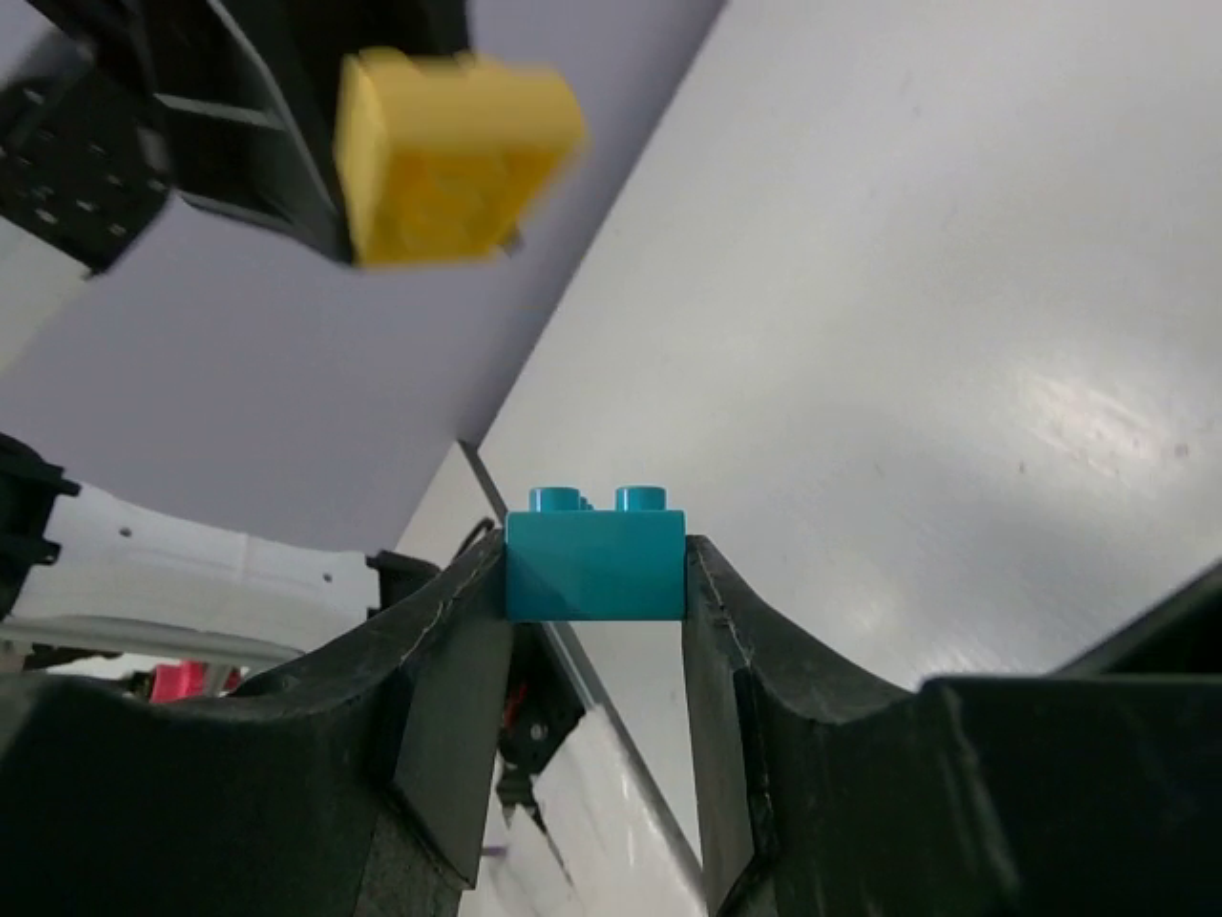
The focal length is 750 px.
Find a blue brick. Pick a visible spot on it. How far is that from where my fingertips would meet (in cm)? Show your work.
Where the fingertips would meet: pixel (599, 548), depth ≈ 14.9 cm
Blue brick: pixel (594, 558), depth ≈ 13.1 cm
Ahead = object depth − fingertip depth = 13.1 − 14.9 = -1.8 cm
Right of the fingertips ≈ 0.0 cm
Down from the fingertips ≈ 0.0 cm
Straight-line distance = √(ahead² + right² + down²) = √((-1.8)² + 0.0² + 0.0²) = 1.8 cm
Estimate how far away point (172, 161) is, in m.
0.18
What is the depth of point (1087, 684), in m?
0.03
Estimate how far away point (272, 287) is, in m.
0.69
